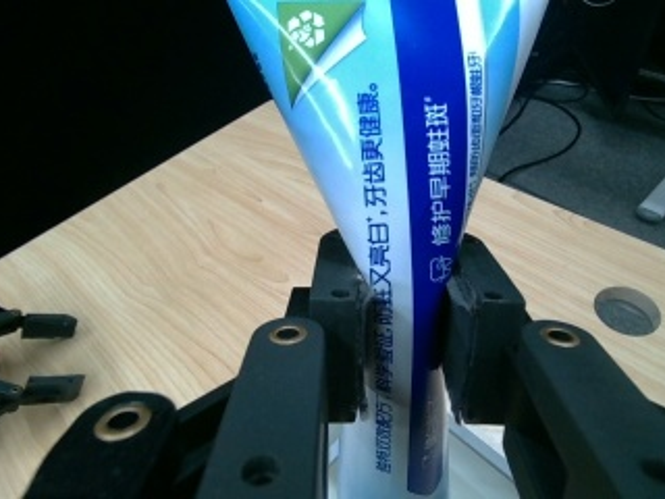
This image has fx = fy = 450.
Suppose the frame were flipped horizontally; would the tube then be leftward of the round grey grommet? no
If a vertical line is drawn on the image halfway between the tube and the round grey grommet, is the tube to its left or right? left
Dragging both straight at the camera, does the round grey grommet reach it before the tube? no
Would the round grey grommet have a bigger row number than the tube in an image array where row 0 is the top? yes
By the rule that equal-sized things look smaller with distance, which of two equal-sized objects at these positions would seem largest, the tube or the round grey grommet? the tube
